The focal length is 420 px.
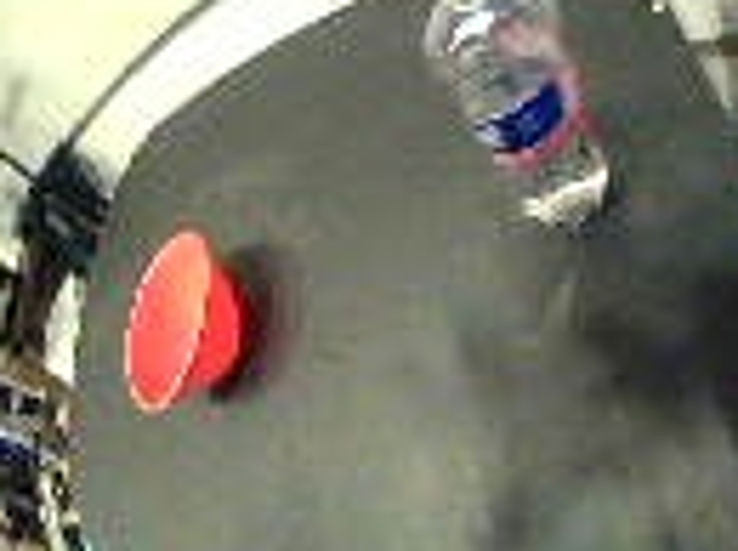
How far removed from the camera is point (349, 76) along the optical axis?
1.889 ft

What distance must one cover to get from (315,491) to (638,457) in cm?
25.7

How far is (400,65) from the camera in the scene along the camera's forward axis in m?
0.520

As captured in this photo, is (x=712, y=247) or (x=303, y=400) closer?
(x=712, y=247)

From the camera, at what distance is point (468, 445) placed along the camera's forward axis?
28.9cm

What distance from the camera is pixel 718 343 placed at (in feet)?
0.661

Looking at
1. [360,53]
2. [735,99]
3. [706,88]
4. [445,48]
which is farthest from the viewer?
[735,99]

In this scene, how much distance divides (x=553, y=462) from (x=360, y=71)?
51.4cm

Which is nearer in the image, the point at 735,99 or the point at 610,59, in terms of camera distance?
the point at 610,59

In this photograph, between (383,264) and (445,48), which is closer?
(445,48)

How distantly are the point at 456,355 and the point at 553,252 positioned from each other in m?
0.103

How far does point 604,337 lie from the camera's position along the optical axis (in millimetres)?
252

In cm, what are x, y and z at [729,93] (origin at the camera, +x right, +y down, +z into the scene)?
(74.4, -41.6, 66.6)

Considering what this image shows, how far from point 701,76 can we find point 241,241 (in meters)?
0.526

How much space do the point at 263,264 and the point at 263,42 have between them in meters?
0.538

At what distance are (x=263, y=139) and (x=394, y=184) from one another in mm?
288

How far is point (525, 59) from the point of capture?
175 mm

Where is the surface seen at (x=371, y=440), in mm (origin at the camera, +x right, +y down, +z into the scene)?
(-5, 123, 341)

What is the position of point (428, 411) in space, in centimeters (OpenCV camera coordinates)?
(3.7, 9.8, 31.7)

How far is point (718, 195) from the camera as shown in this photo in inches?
9.01

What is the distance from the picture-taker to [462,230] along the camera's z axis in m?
0.357

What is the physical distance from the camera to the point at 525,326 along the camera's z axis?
29.1 cm

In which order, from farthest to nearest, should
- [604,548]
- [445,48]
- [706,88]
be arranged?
1. [706,88]
2. [604,548]
3. [445,48]
